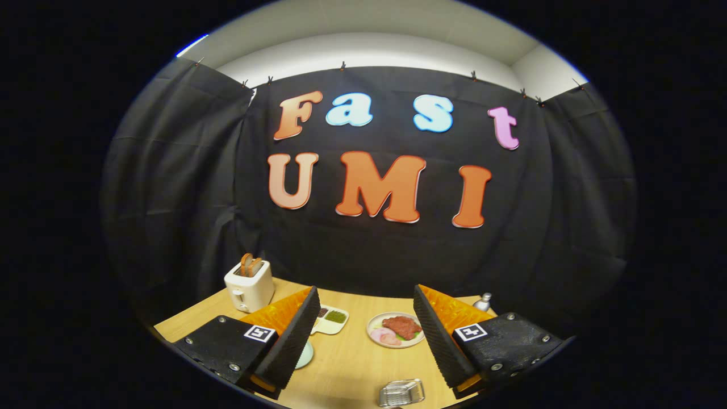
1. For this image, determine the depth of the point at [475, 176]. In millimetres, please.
The depth is 698mm.
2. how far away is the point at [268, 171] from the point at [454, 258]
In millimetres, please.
About 1067mm apart.
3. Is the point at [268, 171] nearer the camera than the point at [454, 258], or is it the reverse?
Going with the point at [454, 258].
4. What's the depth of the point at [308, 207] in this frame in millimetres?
Somewhere near 862mm.
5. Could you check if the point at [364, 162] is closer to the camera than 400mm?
no
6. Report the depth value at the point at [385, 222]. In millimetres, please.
That's 799mm.
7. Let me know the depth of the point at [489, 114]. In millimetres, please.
Around 637mm.
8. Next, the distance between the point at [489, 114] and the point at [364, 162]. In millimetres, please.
Best guess: 688mm.
